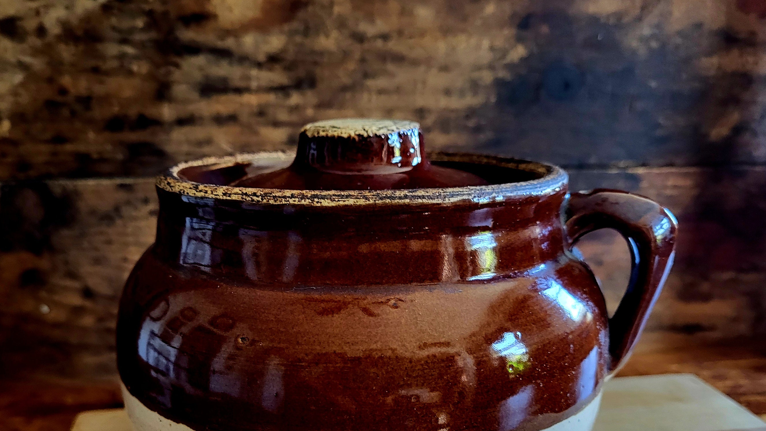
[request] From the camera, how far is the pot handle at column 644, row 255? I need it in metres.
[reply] 0.386 m
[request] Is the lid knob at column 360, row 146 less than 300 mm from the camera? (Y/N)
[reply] N
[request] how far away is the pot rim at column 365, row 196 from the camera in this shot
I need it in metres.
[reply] 0.326 m
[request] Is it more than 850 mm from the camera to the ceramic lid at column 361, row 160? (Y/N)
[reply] N
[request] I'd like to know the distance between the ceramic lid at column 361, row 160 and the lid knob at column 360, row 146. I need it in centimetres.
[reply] 0.6 cm
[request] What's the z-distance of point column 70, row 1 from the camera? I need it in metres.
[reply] 0.514 m
